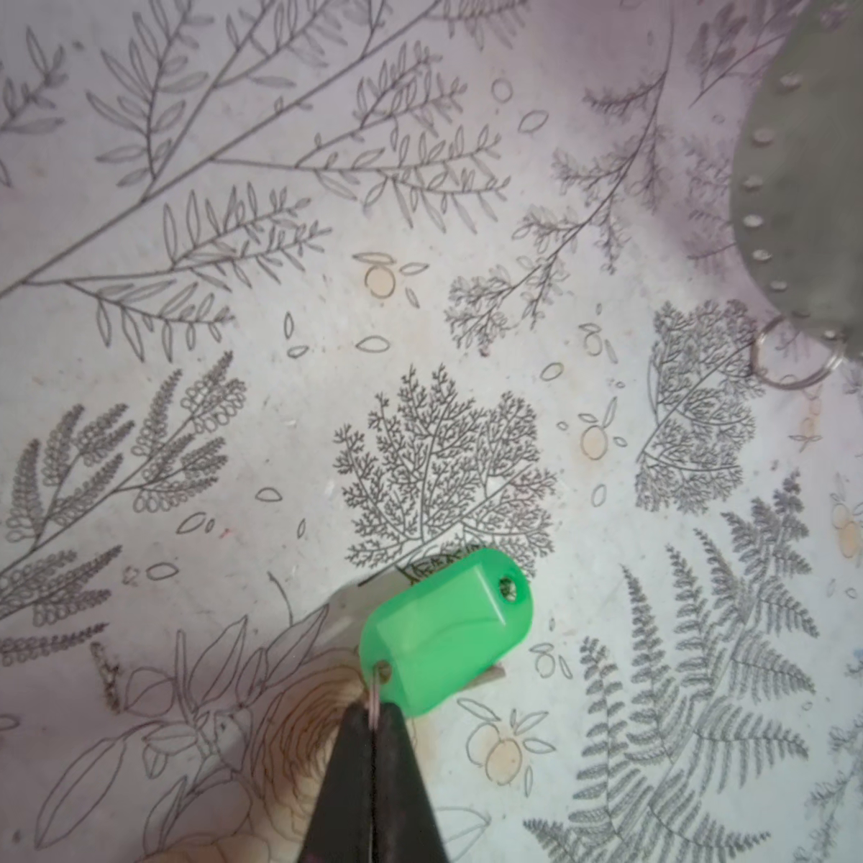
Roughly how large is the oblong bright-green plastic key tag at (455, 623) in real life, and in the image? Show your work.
True span ≈ 3.7 cm
Edges: (390, 668), (525, 577)
Span in the image = √((525 - 390)² + (668 - 577)²) = 163 px
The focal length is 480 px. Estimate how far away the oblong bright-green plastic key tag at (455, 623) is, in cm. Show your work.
Depth = focal length · true span / span in the image = 480 · 3.7 / 163 = 10.9 cm
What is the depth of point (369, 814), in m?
0.070
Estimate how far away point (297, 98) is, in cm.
10.8
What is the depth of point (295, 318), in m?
0.106
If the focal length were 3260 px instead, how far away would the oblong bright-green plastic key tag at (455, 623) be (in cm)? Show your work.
Depth = focal length · true span / span in the image = 3260 · 3.7 / 163 = 74.0 cm
